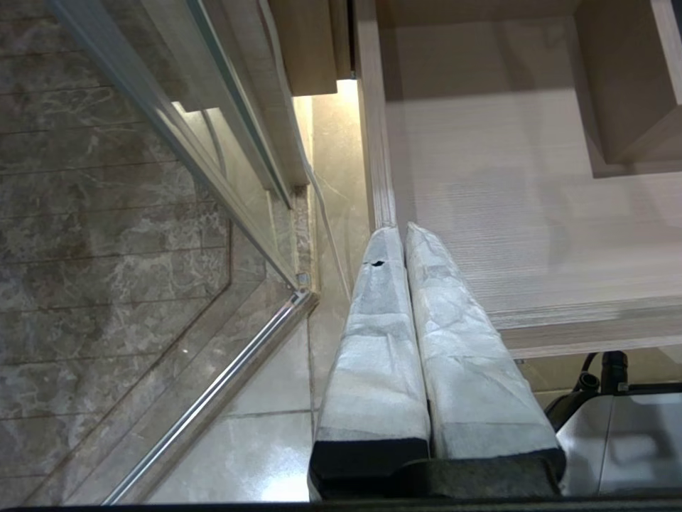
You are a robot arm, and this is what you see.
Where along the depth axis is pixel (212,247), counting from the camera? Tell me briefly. Measured from the camera, pixel (212,247) is 72.4 cm away.
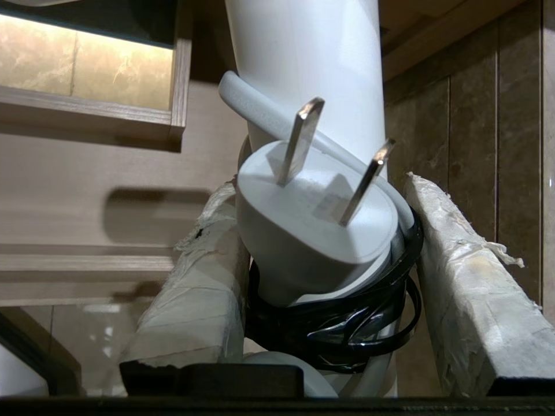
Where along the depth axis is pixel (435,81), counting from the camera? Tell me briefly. Measured from the camera, pixel (435,81) is 58.5 cm away.
